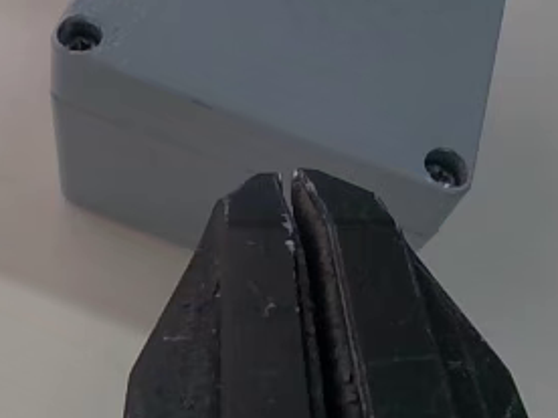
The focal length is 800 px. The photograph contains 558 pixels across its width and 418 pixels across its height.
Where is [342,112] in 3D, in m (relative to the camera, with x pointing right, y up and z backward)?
(0.010, 0.016, -0.132)

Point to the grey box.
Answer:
(233, 168)

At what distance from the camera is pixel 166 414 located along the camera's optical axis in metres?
0.062

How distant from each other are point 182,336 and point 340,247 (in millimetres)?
17

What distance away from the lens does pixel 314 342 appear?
68 millimetres

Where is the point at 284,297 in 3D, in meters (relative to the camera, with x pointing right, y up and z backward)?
(0.000, -0.007, -0.069)

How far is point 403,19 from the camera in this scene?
0.476 feet

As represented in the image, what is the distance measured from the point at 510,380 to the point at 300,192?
2.9 centimetres

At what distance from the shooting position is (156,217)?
0.541 feet

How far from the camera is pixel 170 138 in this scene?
0.455 ft

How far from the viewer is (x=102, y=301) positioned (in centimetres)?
16.4

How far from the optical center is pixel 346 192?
8.4cm

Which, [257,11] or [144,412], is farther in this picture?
[257,11]

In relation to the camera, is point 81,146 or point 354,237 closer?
point 354,237

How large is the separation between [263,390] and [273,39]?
86mm

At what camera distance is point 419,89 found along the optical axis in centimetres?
13.8

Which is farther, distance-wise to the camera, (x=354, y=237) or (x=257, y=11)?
(x=257, y=11)
